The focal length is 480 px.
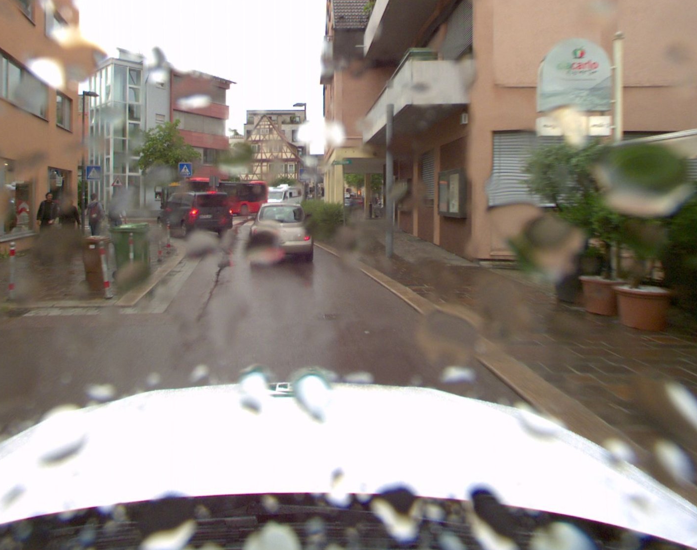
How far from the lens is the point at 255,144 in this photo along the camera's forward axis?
67665mm

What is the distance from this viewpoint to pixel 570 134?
780 centimetres

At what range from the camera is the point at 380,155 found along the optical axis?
2009cm

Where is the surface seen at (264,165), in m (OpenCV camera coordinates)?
(-12.50, -15.91, 68.20)

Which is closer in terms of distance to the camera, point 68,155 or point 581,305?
point 581,305

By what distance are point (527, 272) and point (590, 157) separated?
167 inches

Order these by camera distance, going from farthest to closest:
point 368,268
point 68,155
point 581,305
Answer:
point 68,155 → point 368,268 → point 581,305

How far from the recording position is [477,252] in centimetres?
1155

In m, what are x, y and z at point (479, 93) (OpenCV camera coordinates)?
(2.92, -4.09, 10.96)

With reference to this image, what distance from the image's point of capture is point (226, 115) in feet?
145

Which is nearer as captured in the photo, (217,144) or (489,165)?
(489,165)

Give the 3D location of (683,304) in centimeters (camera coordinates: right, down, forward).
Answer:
(452, 33, 748)

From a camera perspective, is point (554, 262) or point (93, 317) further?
point (93, 317)

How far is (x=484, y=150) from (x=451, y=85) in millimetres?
1798

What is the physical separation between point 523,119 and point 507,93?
669mm

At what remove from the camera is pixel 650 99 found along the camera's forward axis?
445 inches

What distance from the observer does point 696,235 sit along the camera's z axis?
5674mm

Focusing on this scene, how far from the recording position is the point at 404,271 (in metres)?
10.2

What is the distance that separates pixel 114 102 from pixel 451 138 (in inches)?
1282

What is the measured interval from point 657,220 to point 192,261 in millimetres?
9791

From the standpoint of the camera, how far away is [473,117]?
11.3m

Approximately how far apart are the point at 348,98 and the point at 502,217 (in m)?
10.6

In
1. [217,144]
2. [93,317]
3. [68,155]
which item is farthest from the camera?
[217,144]
